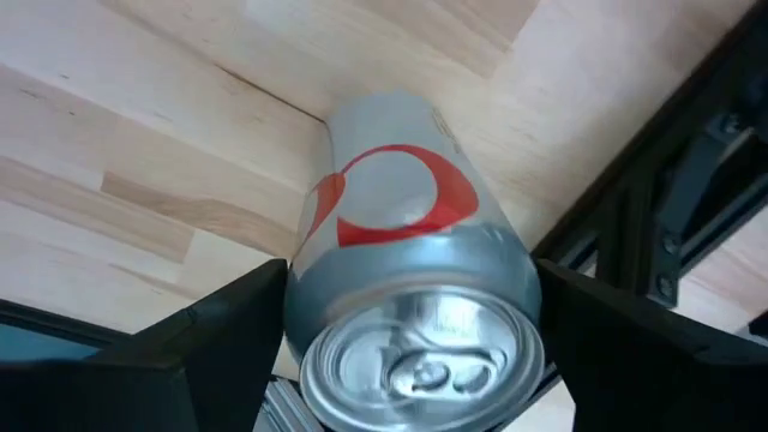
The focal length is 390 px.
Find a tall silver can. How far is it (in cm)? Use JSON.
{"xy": [414, 293], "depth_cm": 7.6}
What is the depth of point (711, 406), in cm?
5.5
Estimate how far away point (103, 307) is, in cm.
23.3
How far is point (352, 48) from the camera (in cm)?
16.1
